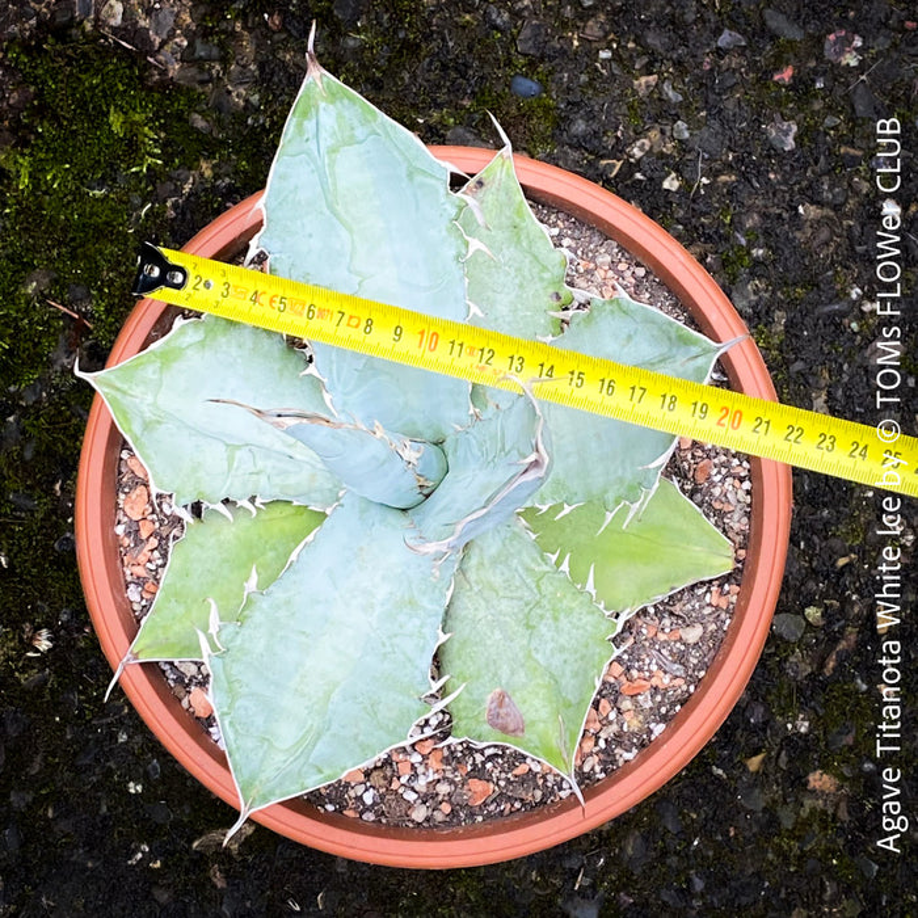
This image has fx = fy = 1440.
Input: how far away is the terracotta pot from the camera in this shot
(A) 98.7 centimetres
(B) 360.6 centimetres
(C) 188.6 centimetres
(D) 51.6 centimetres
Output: D
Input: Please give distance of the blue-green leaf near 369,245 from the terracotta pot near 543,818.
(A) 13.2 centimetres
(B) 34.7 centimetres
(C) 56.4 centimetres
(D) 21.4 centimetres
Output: D
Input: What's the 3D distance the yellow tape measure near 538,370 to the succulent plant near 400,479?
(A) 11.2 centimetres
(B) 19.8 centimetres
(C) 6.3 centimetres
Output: C
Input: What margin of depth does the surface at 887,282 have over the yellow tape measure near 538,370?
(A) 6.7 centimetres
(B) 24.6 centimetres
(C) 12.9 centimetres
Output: C
